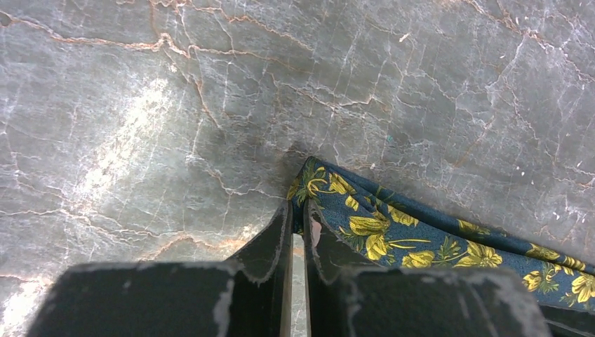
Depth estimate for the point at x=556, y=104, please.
approximately 0.207 m
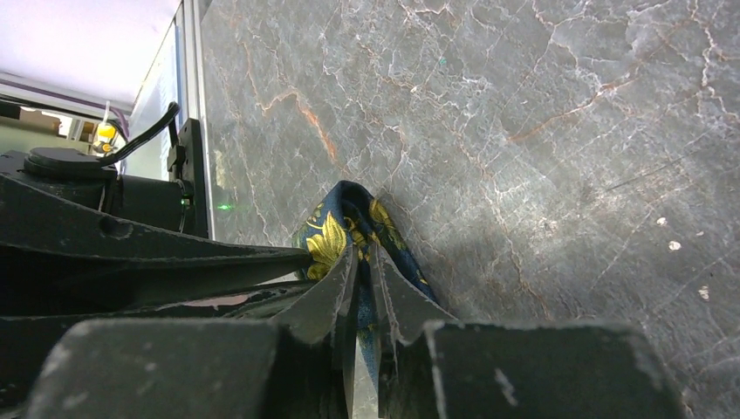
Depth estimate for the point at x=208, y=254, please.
approximately 0.137 m
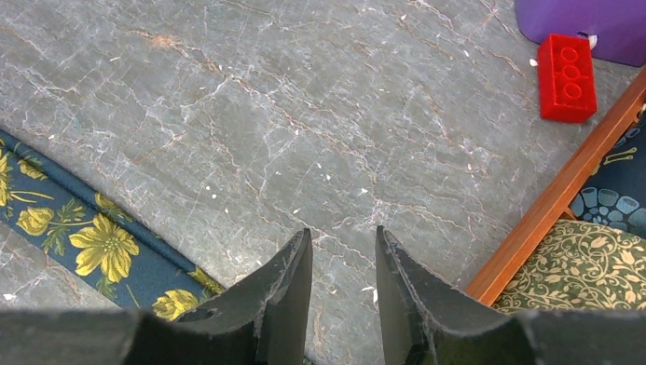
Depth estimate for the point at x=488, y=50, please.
approximately 0.319 m
